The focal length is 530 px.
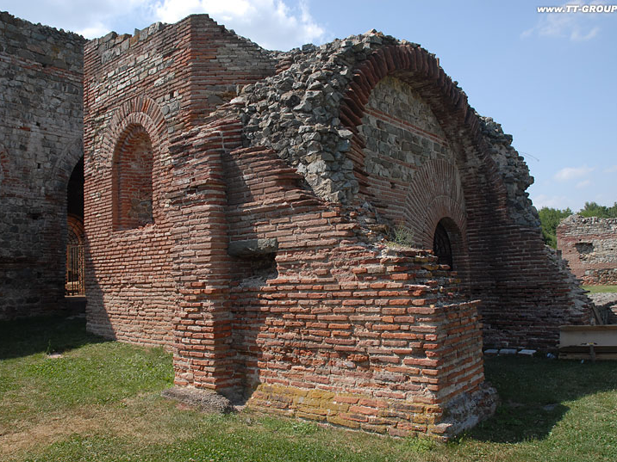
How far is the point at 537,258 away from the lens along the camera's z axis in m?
8.62

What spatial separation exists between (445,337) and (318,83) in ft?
10.3

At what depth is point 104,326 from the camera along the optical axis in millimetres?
9257

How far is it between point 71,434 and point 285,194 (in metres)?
3.02

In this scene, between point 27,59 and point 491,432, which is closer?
point 491,432

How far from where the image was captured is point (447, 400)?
4448 millimetres

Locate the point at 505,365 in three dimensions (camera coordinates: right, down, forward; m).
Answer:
(2.71, 1.85, 7.33)

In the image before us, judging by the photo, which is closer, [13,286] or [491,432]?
[491,432]

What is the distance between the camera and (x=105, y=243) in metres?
9.21

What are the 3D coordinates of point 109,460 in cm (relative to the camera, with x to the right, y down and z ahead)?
(-157, 182, 416)

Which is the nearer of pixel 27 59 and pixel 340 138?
pixel 340 138

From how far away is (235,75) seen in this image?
8.11m

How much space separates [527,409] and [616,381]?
5.11 feet

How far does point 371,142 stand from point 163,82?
365 centimetres

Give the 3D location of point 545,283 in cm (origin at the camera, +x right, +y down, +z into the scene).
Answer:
(377, 83, 848)

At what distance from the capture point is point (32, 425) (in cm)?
515

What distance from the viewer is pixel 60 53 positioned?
12644 millimetres

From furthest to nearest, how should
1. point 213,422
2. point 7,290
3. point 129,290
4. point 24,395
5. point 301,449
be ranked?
1. point 7,290
2. point 129,290
3. point 24,395
4. point 213,422
5. point 301,449

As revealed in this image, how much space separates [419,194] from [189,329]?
3802mm

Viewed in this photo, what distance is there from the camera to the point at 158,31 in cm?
854

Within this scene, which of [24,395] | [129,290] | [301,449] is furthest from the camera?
[129,290]

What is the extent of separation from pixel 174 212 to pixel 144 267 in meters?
2.76

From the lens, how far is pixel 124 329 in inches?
349
